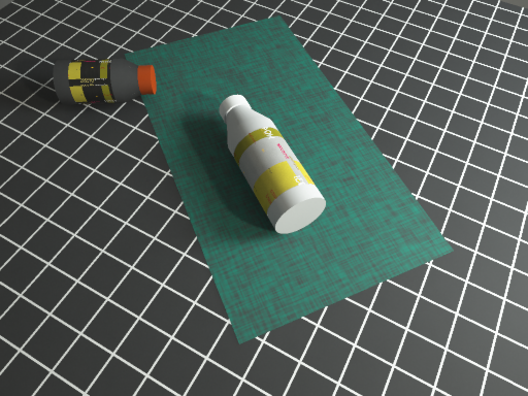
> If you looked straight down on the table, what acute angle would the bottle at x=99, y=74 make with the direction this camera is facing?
84°
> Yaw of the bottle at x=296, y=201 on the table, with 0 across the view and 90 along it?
64°
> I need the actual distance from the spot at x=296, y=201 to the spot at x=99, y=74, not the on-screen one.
24.5 cm
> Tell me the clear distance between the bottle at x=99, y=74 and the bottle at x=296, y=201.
7.8 cm
